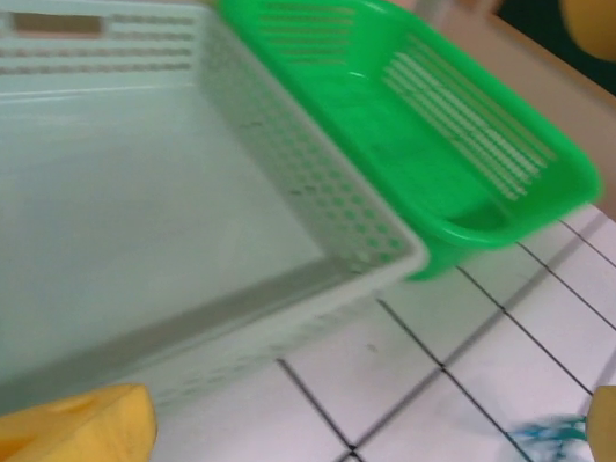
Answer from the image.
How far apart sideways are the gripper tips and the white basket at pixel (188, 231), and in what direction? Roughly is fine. About 14 centimetres to the left.
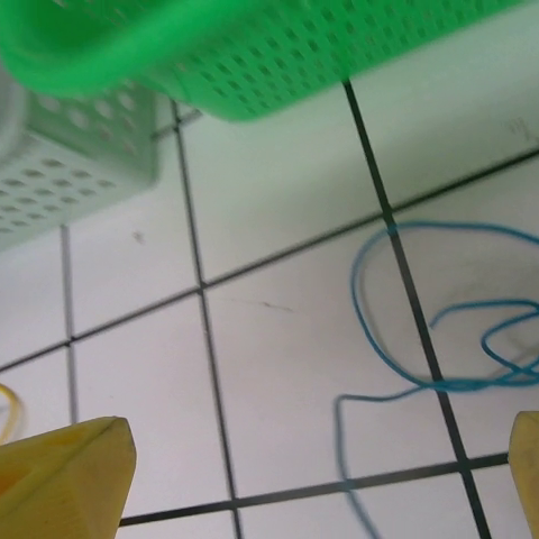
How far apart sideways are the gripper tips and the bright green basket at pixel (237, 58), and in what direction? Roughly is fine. About 3 centimetres to the left.
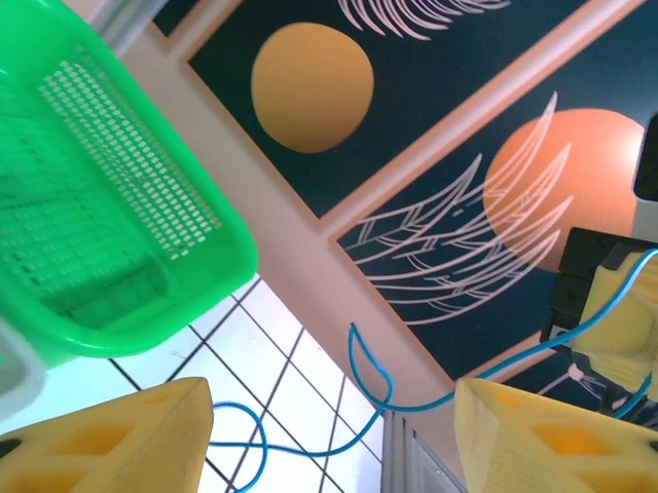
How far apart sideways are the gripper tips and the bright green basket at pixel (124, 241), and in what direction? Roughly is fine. About 21 centimetres to the left.
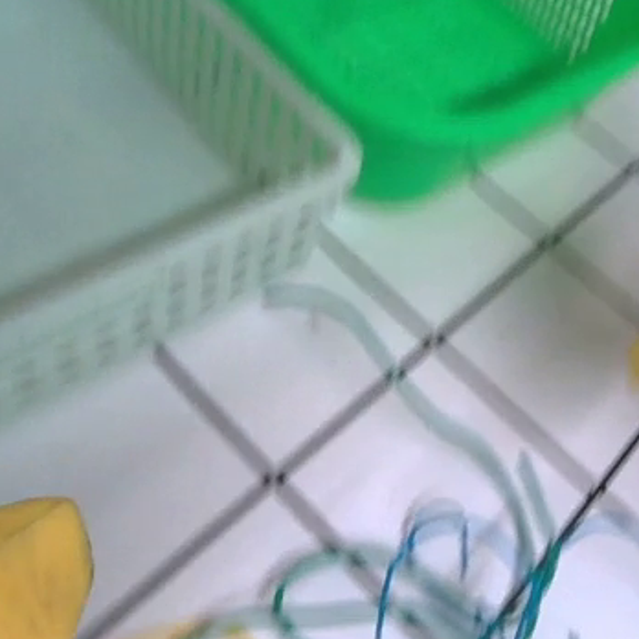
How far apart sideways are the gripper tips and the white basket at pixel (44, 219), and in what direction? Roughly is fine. About 18 centimetres to the left.
